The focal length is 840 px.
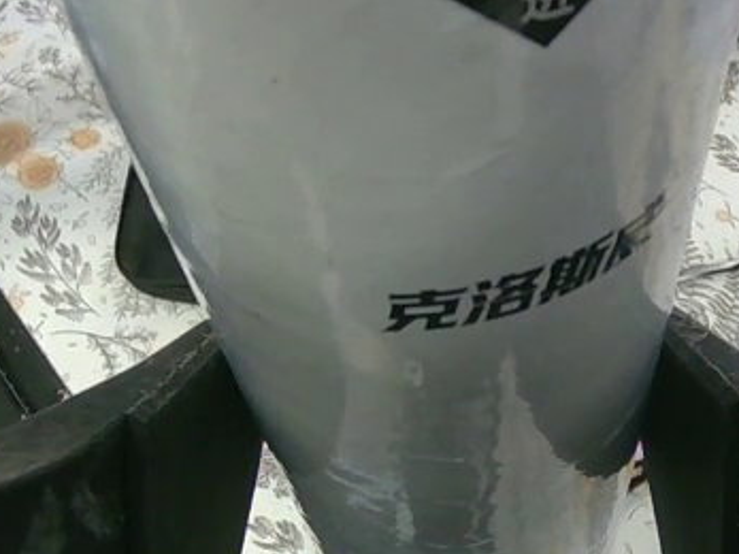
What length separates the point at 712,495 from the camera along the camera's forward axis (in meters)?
0.100

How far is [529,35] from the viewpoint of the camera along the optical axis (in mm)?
56

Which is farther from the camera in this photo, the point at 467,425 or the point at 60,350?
the point at 60,350

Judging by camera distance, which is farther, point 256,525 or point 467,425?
point 256,525

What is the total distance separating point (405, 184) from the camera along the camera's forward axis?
0.065 m

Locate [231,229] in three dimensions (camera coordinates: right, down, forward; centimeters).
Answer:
(-1.2, -0.4, 7.6)

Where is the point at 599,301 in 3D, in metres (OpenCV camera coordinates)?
(0.023, 0.002, 0.082)

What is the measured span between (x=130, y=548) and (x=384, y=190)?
0.166 ft

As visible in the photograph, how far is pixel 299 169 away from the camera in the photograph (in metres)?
0.066

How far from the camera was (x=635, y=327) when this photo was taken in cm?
9.2

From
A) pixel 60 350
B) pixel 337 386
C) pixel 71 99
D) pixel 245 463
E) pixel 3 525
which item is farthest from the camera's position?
pixel 71 99

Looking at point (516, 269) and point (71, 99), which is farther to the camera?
point (71, 99)

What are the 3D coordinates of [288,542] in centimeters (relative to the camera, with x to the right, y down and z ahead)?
(-4.2, 14.2, 46.6)

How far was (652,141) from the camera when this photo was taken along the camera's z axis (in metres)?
0.069

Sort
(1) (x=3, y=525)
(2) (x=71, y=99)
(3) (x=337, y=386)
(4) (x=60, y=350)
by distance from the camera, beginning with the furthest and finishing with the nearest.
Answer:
(2) (x=71, y=99)
(4) (x=60, y=350)
(3) (x=337, y=386)
(1) (x=3, y=525)

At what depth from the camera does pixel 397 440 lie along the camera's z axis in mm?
96

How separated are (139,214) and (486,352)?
0.505 metres

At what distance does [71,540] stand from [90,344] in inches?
18.72

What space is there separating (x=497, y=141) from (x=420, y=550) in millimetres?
75

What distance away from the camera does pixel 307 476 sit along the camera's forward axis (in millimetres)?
117

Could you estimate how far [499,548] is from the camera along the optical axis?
0.120 m

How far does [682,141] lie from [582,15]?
0.023 meters

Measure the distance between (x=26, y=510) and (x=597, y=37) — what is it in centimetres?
5.7
